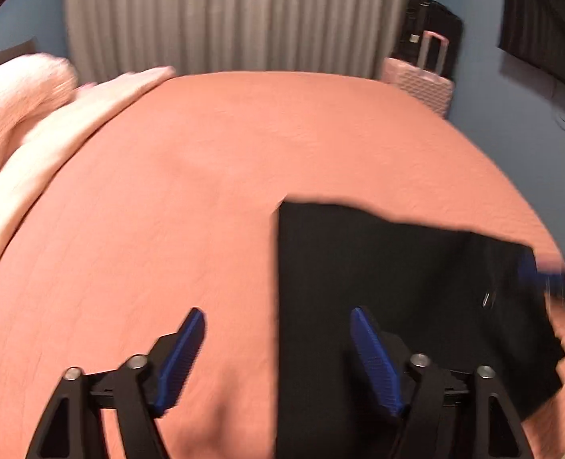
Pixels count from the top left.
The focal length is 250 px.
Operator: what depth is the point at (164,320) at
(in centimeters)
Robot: 17.4
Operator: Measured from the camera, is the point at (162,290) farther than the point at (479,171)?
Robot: no
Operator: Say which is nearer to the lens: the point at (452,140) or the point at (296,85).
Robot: point at (452,140)
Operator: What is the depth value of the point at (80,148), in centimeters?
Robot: 40.8
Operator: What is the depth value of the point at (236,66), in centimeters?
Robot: 129.7
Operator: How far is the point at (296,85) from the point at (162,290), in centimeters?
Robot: 80.6
